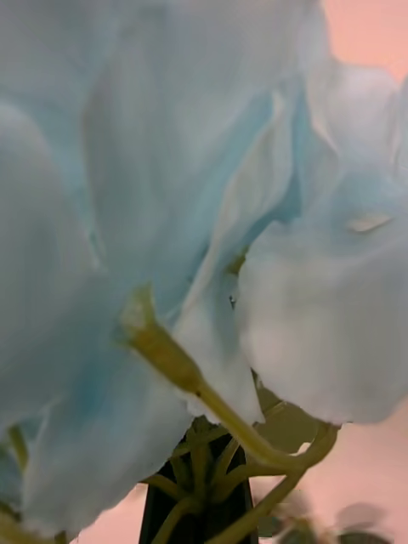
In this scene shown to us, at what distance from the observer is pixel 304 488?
32.5cm

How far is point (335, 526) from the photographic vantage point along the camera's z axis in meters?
0.322

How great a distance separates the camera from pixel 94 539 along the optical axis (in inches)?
15.80

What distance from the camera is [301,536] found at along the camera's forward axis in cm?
33.0

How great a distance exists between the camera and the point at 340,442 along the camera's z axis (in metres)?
0.310

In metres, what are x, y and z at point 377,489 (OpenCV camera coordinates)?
(0.163, 0.202, 0.306)

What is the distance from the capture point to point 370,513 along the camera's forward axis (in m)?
0.311

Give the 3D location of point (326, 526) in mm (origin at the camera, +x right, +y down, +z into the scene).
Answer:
(122, 250, 324)

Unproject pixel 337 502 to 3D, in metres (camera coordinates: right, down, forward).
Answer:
(0.130, 0.223, 0.318)

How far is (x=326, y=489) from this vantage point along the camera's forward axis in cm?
31.9

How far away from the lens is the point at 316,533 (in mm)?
327

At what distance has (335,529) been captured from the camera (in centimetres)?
32.2
